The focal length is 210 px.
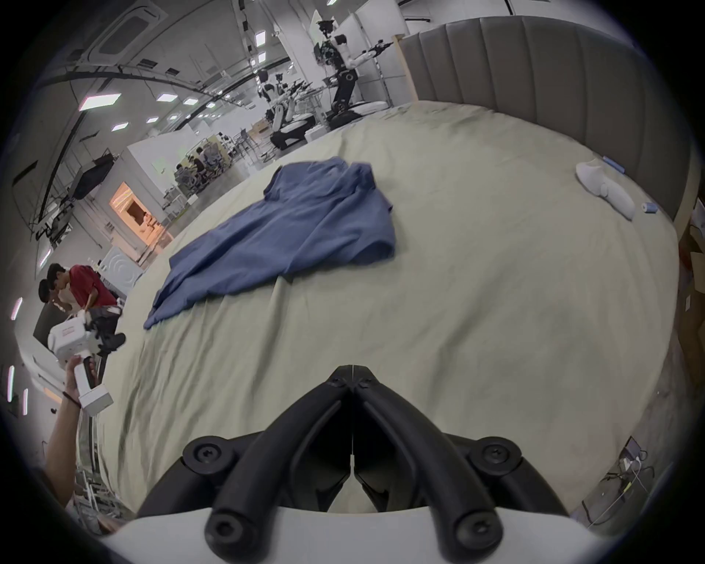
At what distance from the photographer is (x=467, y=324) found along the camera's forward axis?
0.506 feet

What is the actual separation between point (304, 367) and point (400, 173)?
1.077 feet

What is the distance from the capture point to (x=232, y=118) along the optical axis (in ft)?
14.28

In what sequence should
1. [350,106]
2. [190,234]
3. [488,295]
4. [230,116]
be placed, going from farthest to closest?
[230,116] > [350,106] > [190,234] > [488,295]

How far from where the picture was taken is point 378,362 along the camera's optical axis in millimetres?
163

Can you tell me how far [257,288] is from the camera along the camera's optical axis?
27.4 cm

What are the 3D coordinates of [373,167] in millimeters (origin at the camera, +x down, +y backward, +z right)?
(-227, -371, 42)

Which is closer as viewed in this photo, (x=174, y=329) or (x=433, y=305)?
(x=433, y=305)

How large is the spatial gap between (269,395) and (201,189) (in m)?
7.11

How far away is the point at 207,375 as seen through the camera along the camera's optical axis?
8.44 inches

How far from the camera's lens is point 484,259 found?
0.595 ft

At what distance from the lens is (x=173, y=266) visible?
0.52 meters

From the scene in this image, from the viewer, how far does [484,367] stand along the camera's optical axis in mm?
130

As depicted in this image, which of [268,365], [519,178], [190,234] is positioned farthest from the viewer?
[190,234]

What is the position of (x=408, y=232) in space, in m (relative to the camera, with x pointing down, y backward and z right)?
(-0.059, -0.237, 0.066)

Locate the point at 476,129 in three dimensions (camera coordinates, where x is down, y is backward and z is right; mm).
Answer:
(-375, -359, 303)

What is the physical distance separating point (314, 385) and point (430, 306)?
125mm

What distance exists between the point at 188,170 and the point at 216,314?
272.81 inches

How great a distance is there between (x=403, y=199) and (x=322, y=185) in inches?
6.20

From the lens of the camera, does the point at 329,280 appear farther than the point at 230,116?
No

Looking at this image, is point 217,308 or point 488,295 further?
point 217,308

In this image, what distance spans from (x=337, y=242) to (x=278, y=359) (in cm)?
14.6

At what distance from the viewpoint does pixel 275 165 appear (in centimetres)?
71.4
